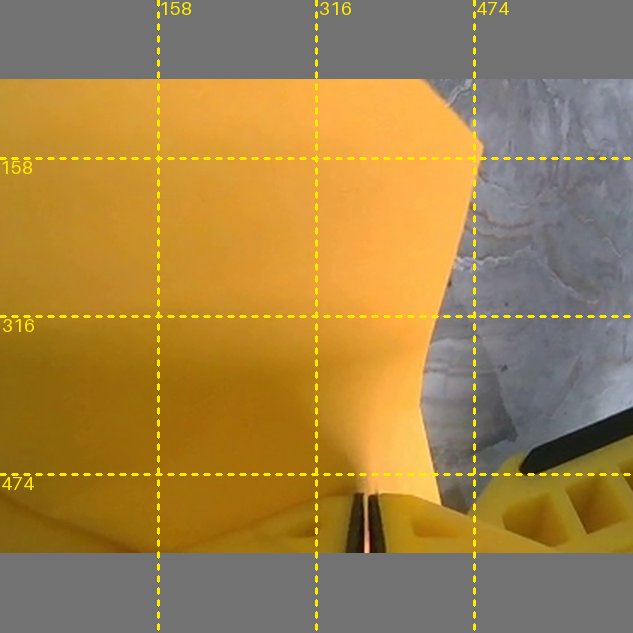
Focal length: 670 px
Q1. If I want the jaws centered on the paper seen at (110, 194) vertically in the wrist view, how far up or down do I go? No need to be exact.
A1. up by 53 millimetres

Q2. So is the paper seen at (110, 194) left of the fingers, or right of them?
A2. left

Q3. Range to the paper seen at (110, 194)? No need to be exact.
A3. roughly 59 millimetres

